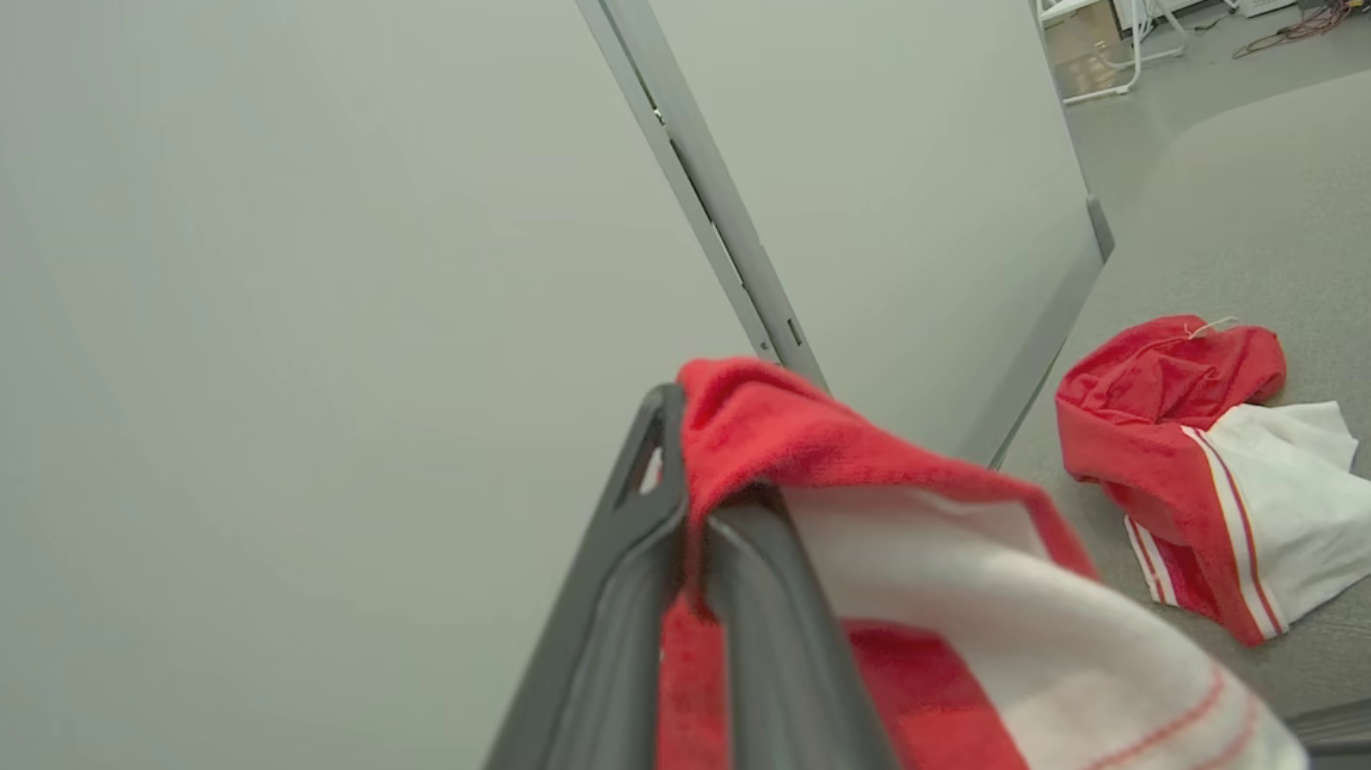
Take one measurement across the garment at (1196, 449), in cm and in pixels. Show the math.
Real span ≈ 22.5 cm
Edges: (1097, 349), (1337, 591)
Apparent span = √((1337 − 1097)² + (591 − 349)²) = 341 px
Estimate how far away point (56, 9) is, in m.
0.38
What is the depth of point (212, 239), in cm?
42.7
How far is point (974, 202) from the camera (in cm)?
111.4
